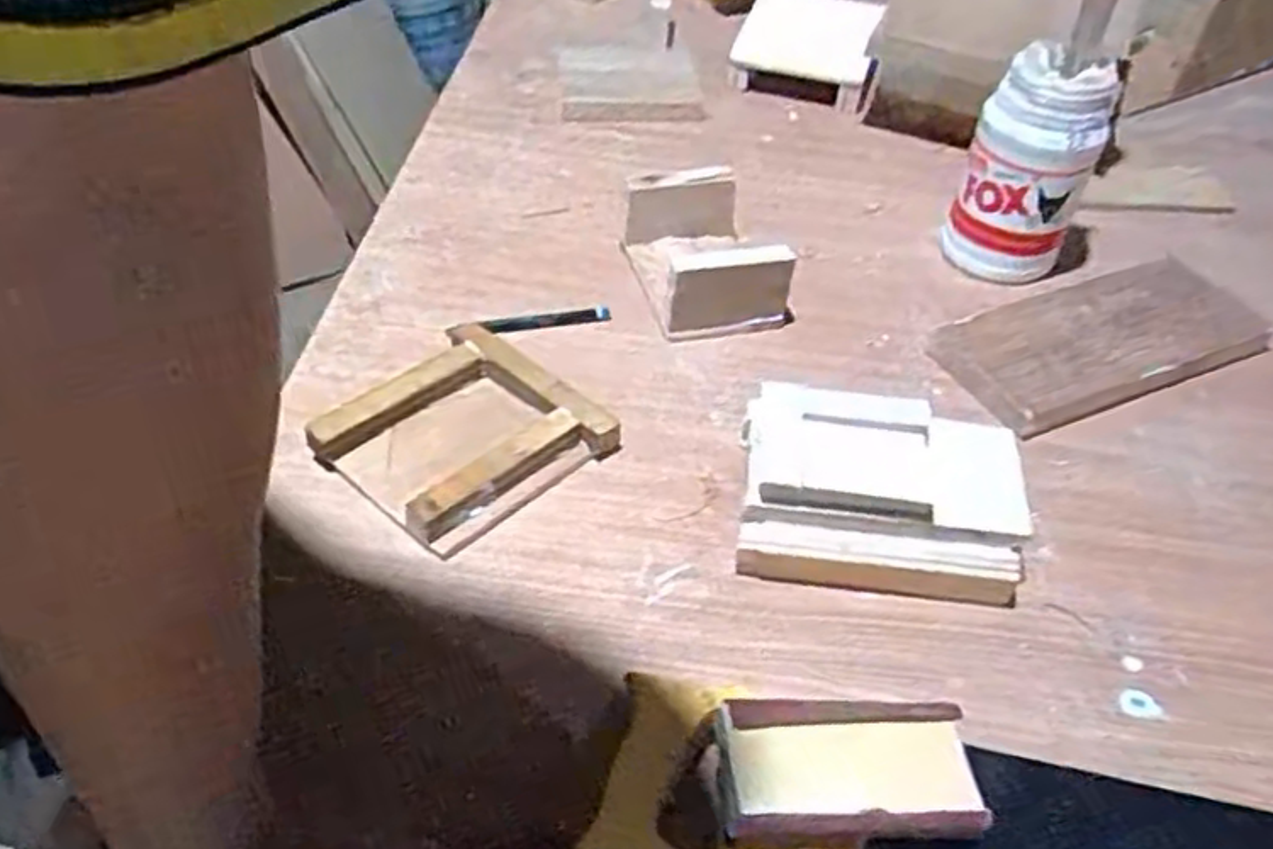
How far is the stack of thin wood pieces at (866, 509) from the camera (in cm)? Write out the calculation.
Edges: (744, 477), (1031, 513)
Physical size ≈ 15.2 cm
Apparent size = √((1031 - 744)² + (513 - 477)²) = 289 px
Focal length ≈ 1020 px
Distance from the camera = focal length · physical size / apparent size = 1020 · 15.2 / 289 = 53.6 cm
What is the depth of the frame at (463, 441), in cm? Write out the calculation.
Edges: (305, 429), (620, 447)
Physical size ≈ 17.5 cm
Apparent size = √((620 - 305)² + (447 - 429)²) = 316 px
Distance from the camera = focal length · physical size / apparent size = 1020 · 17.5 / 316 = 56.5 cm
